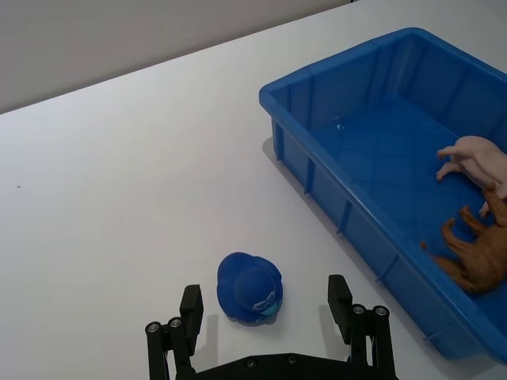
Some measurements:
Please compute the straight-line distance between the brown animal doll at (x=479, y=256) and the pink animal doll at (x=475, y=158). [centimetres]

~9 cm

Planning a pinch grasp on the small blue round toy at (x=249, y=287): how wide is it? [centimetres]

I'd estimate 4 cm.

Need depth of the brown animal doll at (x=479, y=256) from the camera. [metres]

I'd say 0.20 m.

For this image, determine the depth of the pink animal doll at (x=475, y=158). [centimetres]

Somewhere near 25 cm.

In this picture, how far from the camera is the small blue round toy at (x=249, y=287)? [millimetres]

I'd say 188 mm.

